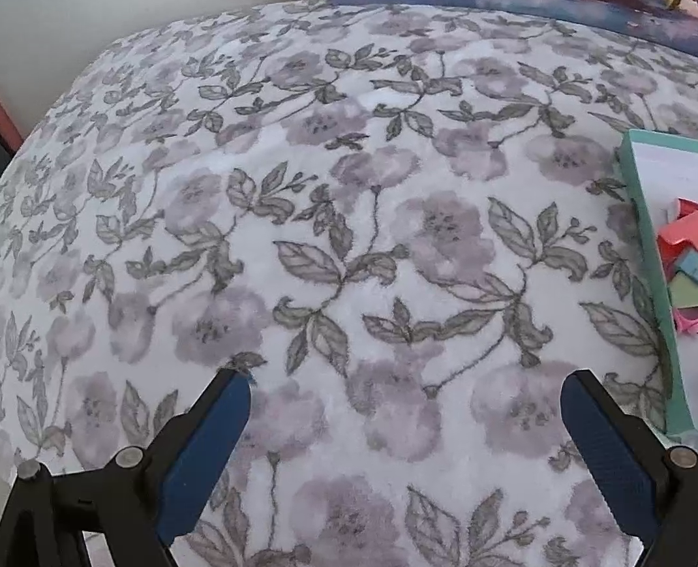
Give me the depth of point <537, 310>.
A. 71.5 cm
B. 40.3 cm
C. 22.7 cm
D. 127.0 cm
C
Of point <486, 266> and the white blanket at <340, 206>, which lies nearer to the camera?
A. the white blanket at <340, 206>
B. point <486, 266>
B
Give me the range from the camera to point <479, 86>.
A. 14.7 cm
B. 32.1 cm
C. 47.5 cm
D. 21.7 cm
B
Need depth of point <697, 70> from the camera.
A. 30.0 cm
B. 51.8 cm
C. 17.4 cm
A
Camera-to-point <503, 518> range?
A. 28.7 cm
B. 46.4 cm
C. 17.8 cm
C
For my depth test, please say which of point <341, 535> and point <136, 58> is the farther object.
A. point <341, 535>
B. point <136, 58>
B
